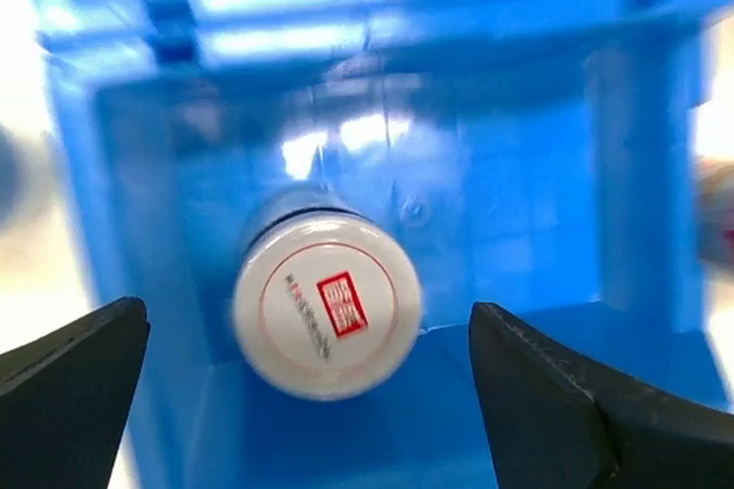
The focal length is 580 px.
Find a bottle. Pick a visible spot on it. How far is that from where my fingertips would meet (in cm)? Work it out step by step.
Where the fingertips would meet: at (304, 314), depth ≈ 14.9 cm
Bottle: at (328, 295), depth ≈ 19.5 cm
Ahead = object depth - fingertip depth = 19.5 - 14.9 = 4.6 cm
Right of the fingertips ≈ 0.6 cm
Down from the fingertips ≈ -0.1 cm
Total distance = √(ahead² + right² + down²) = √(4.6² + 0.6² + (-0.1)²) = 4.6 cm
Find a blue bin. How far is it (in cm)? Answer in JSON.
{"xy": [301, 43], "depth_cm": 16.9}
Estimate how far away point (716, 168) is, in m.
0.285
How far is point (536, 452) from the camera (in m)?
0.102
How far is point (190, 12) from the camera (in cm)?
16.4
